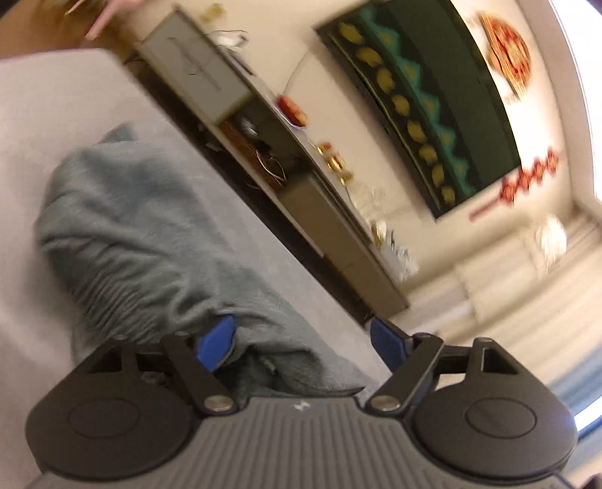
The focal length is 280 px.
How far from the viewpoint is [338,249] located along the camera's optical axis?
155.2cm

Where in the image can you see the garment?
(142, 232)

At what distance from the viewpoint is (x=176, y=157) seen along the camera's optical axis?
33.4 centimetres

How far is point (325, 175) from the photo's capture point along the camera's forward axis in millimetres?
1371

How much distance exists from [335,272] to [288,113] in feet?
3.075

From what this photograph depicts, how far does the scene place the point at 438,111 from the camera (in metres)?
1.287

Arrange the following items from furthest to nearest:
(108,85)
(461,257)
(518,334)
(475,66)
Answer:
(461,257) > (518,334) > (475,66) > (108,85)

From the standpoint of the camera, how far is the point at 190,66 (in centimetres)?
96.6

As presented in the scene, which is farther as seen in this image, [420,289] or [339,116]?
[420,289]

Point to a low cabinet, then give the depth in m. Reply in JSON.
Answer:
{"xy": [210, 86], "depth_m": 1.035}

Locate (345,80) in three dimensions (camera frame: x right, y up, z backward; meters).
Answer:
(0.231, 0.965, -1.296)

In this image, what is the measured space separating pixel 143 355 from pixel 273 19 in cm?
164.3

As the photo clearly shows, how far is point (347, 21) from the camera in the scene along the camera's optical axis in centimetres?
102.0

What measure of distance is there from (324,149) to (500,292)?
1.547 m

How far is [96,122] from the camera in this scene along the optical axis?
21.7 cm

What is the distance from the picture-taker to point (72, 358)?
0.123 meters

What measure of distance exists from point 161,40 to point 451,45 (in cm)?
147.3

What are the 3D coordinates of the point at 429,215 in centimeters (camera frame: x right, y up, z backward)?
(87.1, 29.7, -179.1)

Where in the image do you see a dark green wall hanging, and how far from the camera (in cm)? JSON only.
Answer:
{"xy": [432, 94], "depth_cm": 123.1}

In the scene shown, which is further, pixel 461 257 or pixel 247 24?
pixel 461 257
